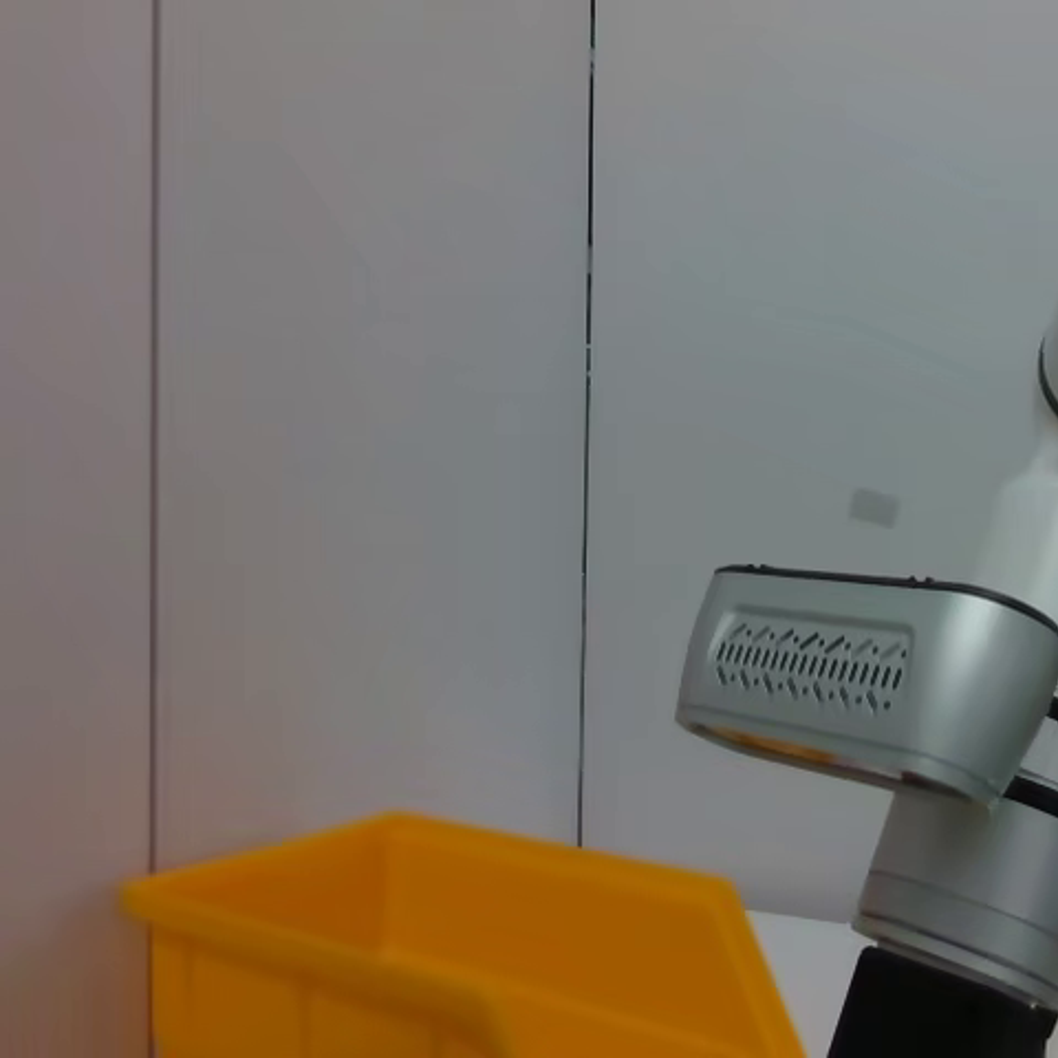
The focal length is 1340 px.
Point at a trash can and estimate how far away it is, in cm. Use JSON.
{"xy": [439, 924], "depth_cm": 58.7}
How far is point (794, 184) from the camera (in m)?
0.862
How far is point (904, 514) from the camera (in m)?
0.849
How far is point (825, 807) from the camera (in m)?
0.865
